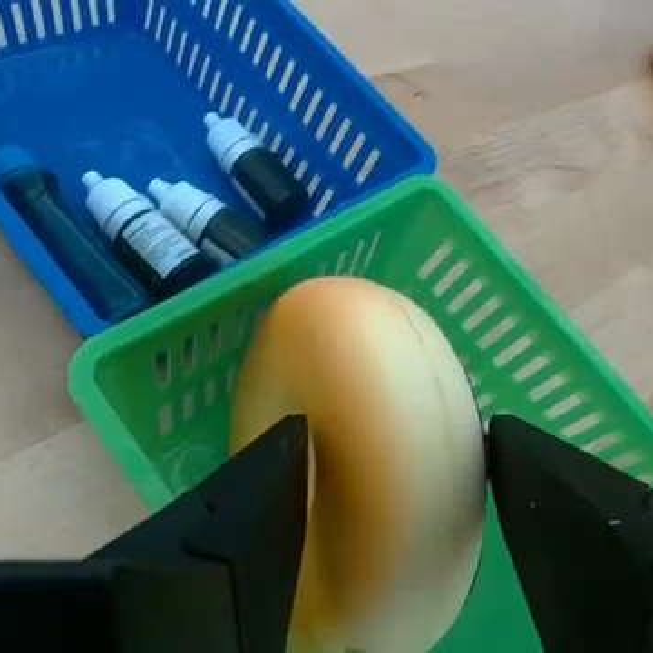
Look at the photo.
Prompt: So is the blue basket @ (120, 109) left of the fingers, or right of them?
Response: left

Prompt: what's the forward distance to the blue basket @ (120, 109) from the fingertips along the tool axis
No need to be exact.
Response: 13 centimeters

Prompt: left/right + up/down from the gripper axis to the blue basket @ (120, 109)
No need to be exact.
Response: left: 9 centimeters, up: 6 centimeters

